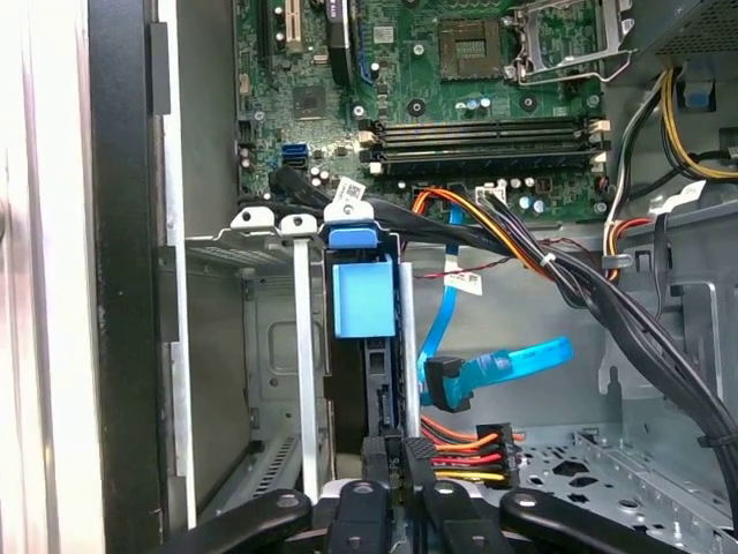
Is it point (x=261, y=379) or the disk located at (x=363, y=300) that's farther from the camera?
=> Point (x=261, y=379) is the farther one.
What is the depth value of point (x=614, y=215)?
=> The depth is 290mm.
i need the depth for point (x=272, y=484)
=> I'd say 218mm.
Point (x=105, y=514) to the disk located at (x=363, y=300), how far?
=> Close to 107mm.
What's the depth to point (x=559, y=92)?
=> It's about 303mm away.
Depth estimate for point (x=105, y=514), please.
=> Somewhere near 143mm.
